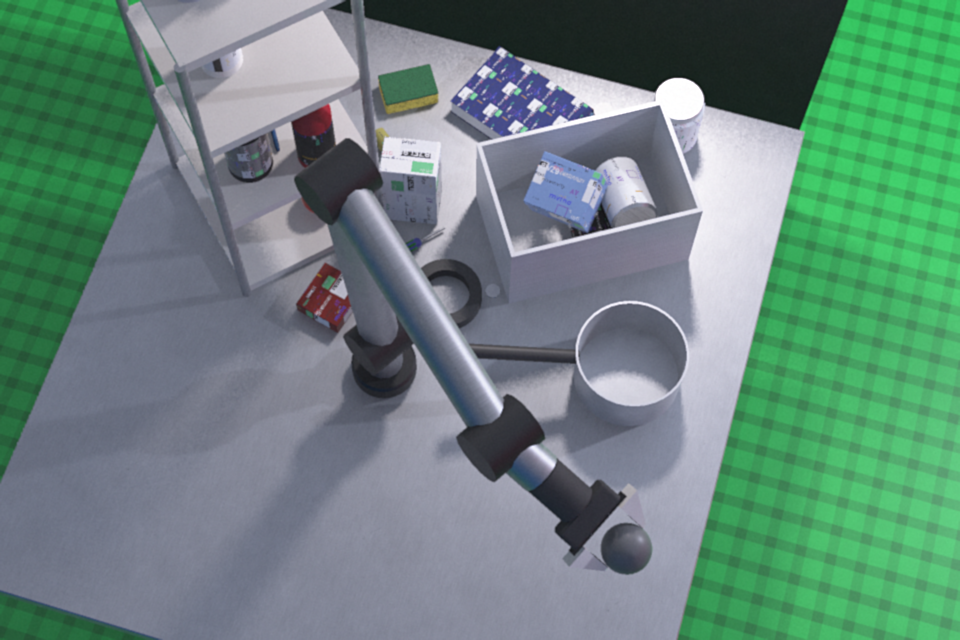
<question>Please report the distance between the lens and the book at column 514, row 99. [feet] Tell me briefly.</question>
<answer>I'd estimate 8.8 feet.</answer>
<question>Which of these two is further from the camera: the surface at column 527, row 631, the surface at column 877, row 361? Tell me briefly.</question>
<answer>The surface at column 877, row 361 is more distant.</answer>
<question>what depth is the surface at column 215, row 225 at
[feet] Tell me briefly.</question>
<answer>It's 8.5 feet away.</answer>
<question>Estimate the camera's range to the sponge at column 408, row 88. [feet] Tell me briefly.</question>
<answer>The camera is 8.8 feet from the sponge at column 408, row 88.</answer>
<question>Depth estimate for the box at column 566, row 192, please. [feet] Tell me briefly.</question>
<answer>About 8.0 feet from the camera.</answer>
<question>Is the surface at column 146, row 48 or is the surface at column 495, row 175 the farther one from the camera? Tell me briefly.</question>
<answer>I'd go with the surface at column 495, row 175.</answer>
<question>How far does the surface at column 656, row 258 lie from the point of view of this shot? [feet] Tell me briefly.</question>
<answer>Close to 8.4 feet.</answer>
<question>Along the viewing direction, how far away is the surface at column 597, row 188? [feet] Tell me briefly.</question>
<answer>Around 8.1 feet.</answer>
